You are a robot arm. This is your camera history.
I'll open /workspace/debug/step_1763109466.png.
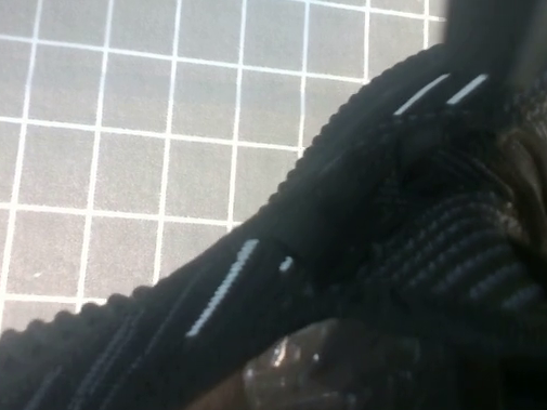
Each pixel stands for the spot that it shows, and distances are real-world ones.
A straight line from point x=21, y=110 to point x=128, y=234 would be 3.5 in long.
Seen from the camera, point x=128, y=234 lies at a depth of 14.0 in.
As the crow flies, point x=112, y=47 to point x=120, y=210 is 3.8 in.
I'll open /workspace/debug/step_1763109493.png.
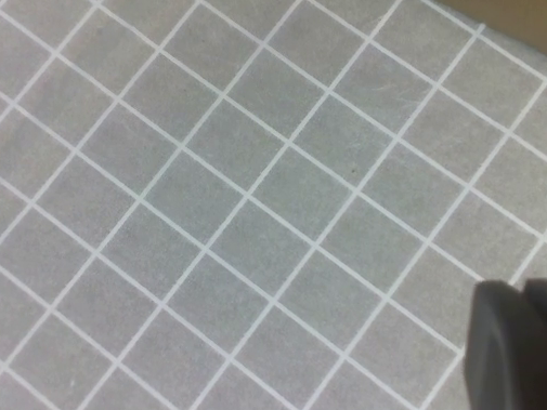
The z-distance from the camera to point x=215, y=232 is 14.4 in.
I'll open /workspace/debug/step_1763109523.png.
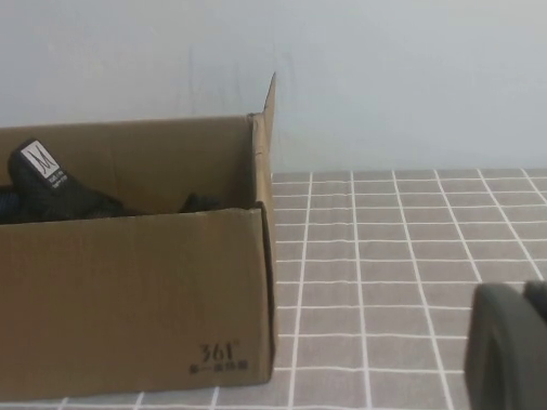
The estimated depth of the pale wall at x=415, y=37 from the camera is 27.5 in.
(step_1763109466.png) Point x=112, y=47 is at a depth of 14.7 in.
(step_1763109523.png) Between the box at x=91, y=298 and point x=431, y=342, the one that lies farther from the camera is point x=431, y=342.
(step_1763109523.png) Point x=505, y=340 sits 3.3 in from the camera.
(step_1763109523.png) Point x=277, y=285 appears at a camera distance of 21.1 in.
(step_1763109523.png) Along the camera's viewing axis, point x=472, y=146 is 29.6 in out.
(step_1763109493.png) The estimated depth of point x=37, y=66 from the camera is 15.2 in.
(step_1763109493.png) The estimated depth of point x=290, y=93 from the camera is 14.9 in.
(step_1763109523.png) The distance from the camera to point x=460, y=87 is 28.4 in.
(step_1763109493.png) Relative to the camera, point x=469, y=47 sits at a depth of 15.0 in.
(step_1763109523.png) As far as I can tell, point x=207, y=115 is 29.8 in from the camera.
